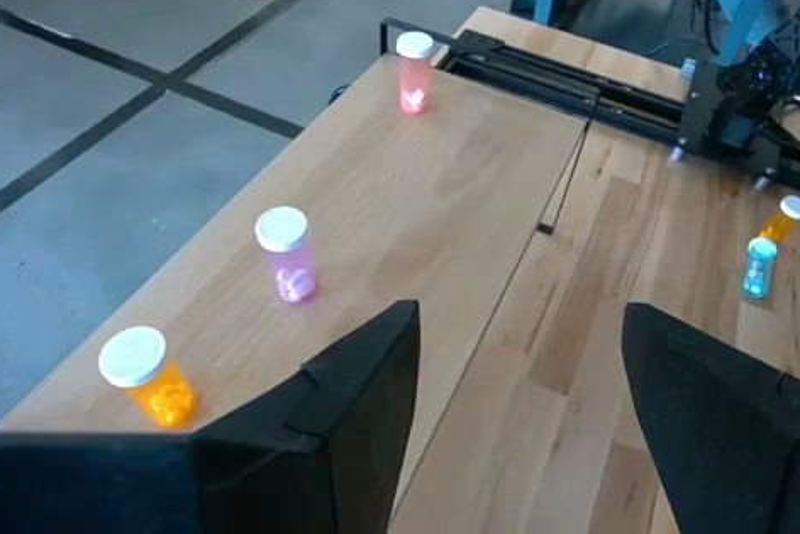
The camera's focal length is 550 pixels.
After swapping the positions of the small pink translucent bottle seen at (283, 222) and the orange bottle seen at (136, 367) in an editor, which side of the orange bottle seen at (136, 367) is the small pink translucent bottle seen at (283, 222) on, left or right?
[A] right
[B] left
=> B
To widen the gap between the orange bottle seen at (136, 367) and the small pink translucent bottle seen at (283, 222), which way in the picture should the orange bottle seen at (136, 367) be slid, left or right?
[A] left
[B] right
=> A
